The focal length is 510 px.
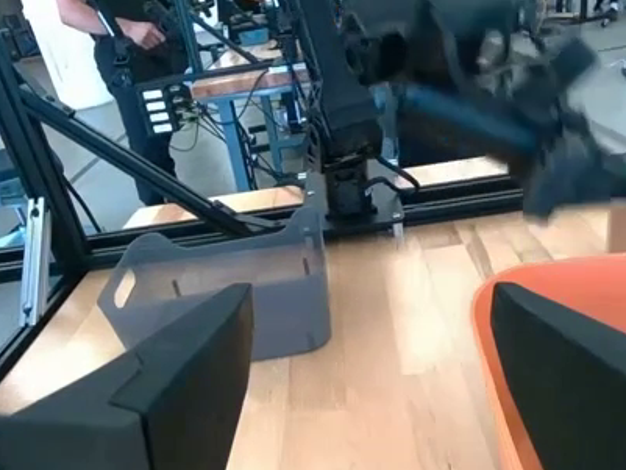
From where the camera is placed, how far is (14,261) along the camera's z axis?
687 mm

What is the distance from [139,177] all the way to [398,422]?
0.40 m

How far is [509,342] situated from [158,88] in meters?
1.97

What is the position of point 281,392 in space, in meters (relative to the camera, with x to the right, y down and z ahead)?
(-0.025, 0.127, 0.414)

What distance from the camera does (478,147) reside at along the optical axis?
385 millimetres

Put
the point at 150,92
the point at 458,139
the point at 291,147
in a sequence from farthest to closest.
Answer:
the point at 291,147
the point at 150,92
the point at 458,139

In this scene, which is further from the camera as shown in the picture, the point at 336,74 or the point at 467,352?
the point at 336,74

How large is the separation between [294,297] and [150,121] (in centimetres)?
168.9

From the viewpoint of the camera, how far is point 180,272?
0.55 meters

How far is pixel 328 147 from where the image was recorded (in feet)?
1.91

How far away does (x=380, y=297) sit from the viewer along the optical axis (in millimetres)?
501

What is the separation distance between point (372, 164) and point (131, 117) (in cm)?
152.2

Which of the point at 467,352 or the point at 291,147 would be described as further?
the point at 291,147

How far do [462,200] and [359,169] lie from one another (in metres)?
0.13

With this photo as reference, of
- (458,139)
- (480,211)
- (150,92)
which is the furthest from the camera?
(150,92)

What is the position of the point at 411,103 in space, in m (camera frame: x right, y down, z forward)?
(0.080, -0.106, 0.399)

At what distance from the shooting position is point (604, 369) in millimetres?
69

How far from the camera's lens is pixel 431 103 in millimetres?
390

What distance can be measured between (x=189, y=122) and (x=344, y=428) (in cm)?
177.1

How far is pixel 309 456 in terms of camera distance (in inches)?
14.01

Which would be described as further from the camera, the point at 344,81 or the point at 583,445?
the point at 344,81

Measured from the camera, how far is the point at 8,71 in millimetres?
547

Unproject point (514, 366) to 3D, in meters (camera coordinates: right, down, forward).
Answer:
(0.038, 0.025, 0.095)
